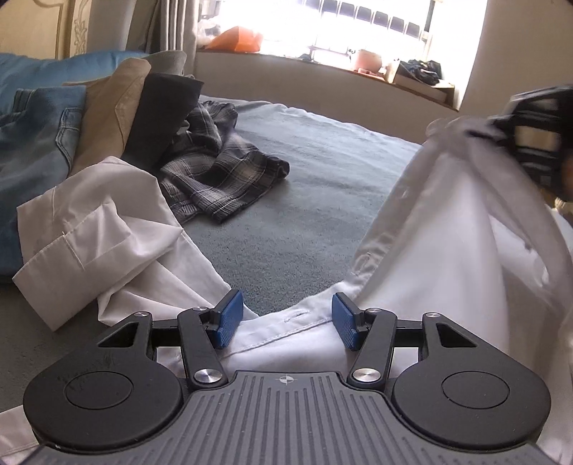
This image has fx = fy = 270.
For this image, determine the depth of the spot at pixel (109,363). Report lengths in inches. 2.3in.
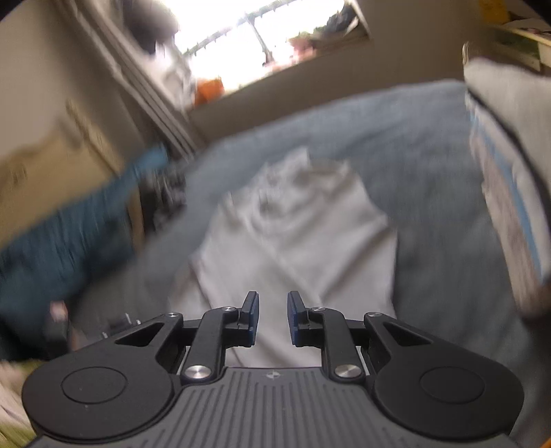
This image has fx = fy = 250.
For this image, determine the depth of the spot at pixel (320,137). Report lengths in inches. 26.1in.
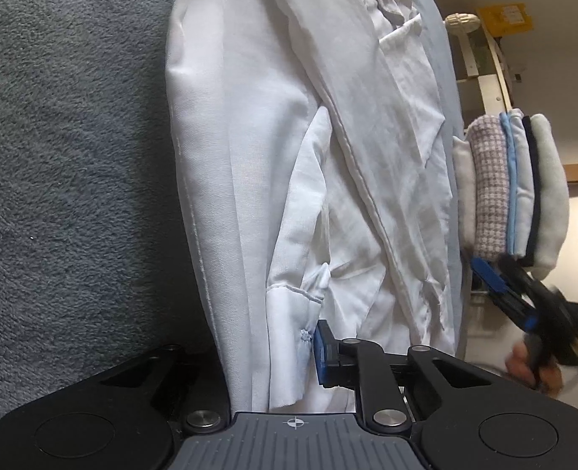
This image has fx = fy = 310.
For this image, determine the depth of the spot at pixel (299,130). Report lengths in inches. 6.2in.
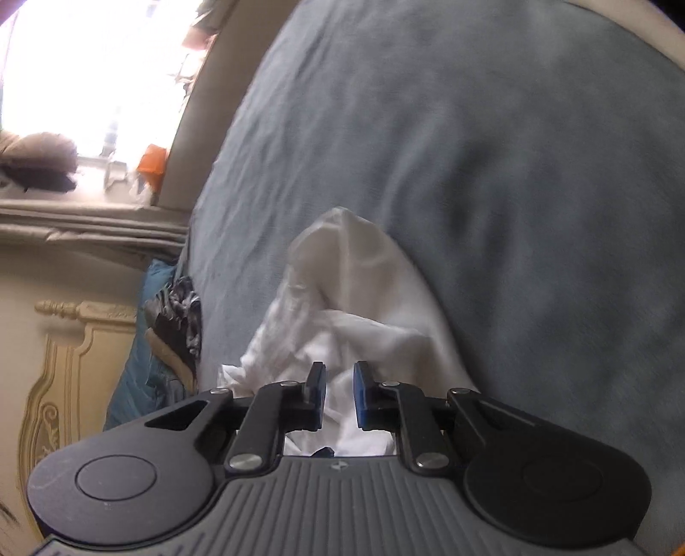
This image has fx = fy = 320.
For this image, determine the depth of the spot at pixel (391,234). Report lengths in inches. 8.4in.
